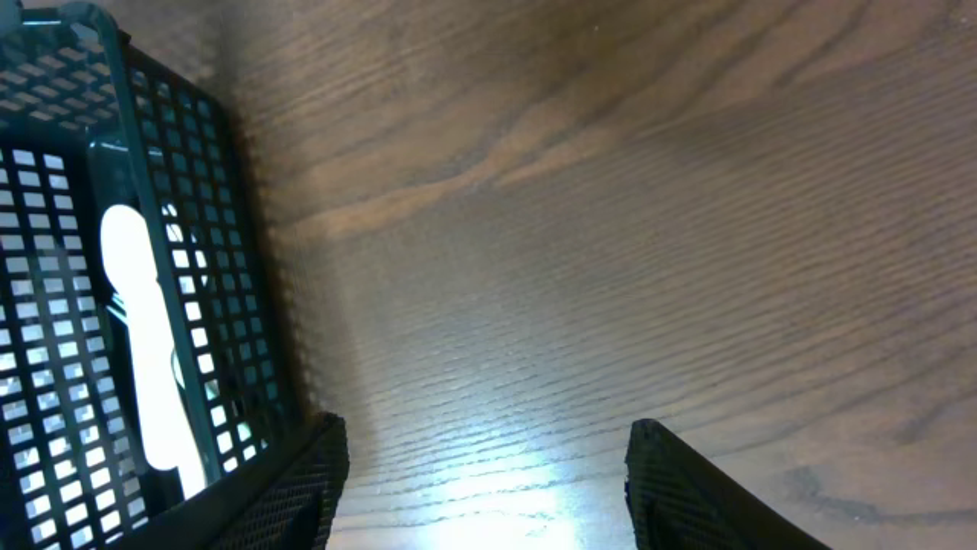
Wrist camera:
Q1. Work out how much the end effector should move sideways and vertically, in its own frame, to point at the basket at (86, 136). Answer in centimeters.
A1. Left 24.2 centimeters, up 2.3 centimeters

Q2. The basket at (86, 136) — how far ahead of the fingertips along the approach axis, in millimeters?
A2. Roughly 230 millimeters

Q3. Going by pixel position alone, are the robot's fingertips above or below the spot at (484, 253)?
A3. Below

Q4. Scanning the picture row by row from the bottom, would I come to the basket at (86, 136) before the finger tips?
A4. No

